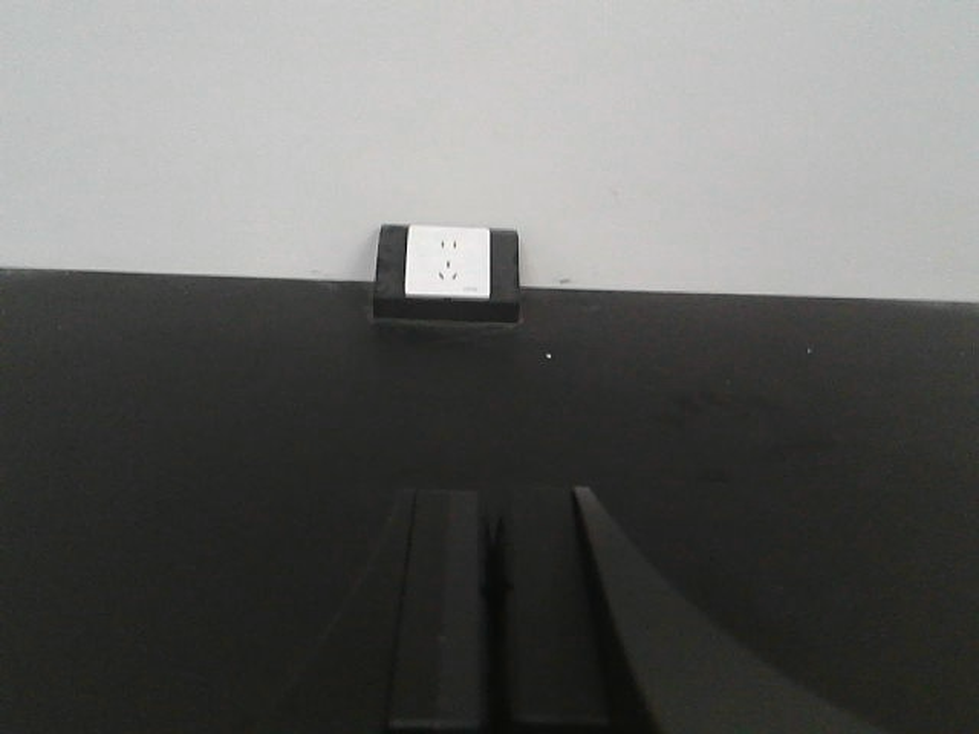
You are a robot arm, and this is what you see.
Operator: distance camera the white wall socket
[centimetres] Roughly is fine. Leave out the unit.
Robot: 78
Operator: The white wall socket width, in centimetres? Roughly is fine. Leave out the unit.
Robot: 9
